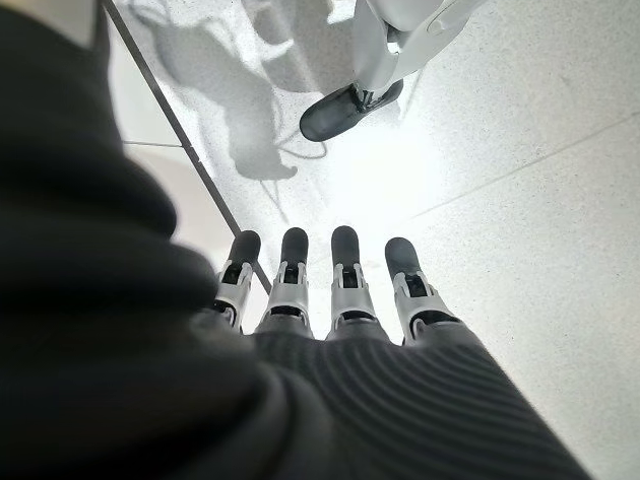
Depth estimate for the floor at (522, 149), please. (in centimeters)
About 51.8 centimeters
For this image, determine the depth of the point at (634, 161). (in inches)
About 19.9 inches
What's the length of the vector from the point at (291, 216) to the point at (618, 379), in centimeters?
About 69.0 centimeters
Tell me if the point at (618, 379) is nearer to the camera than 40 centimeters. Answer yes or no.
No
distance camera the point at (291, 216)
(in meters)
About 0.566 meters
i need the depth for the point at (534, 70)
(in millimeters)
About 489 millimeters
